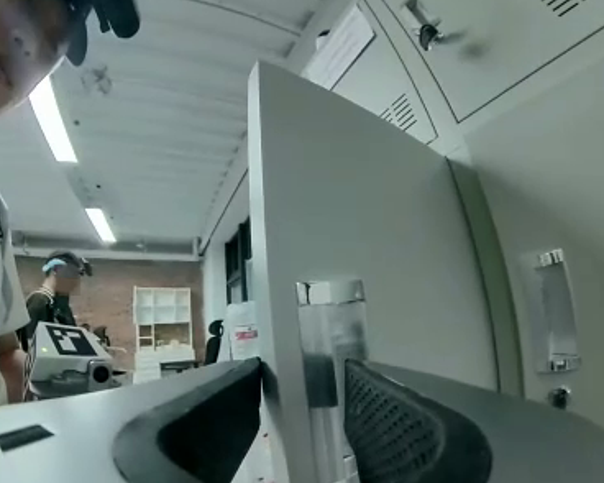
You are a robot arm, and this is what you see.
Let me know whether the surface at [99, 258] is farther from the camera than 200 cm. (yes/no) Yes.
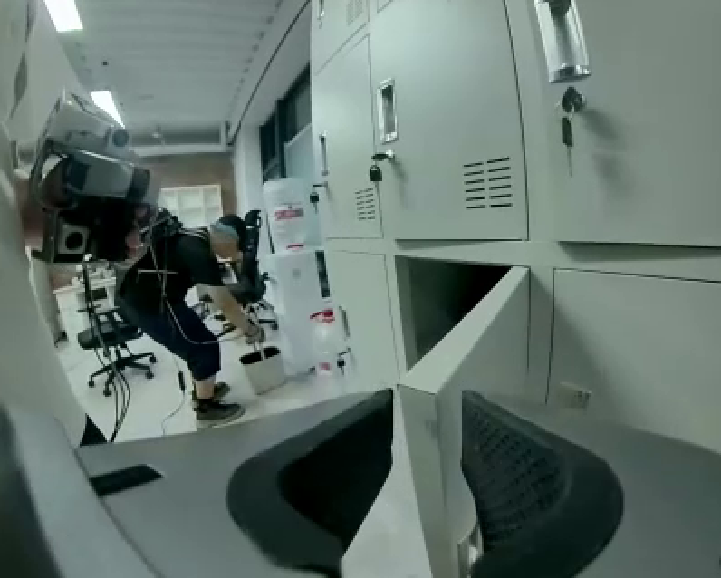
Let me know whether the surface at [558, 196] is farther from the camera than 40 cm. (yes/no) No.
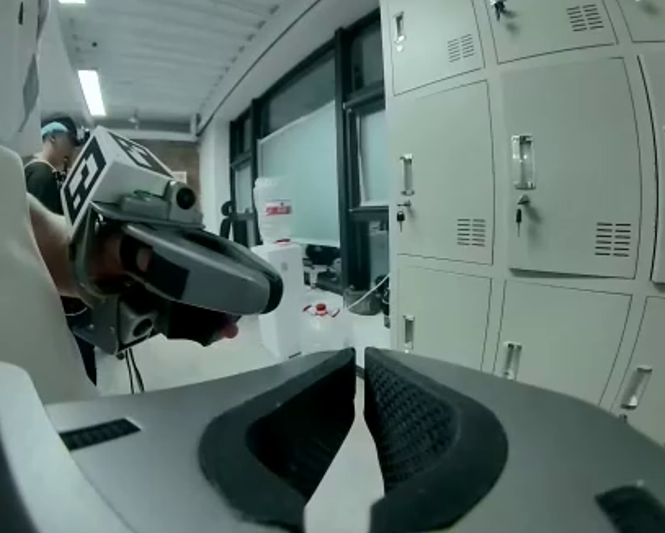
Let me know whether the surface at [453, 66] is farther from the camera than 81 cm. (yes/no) No.
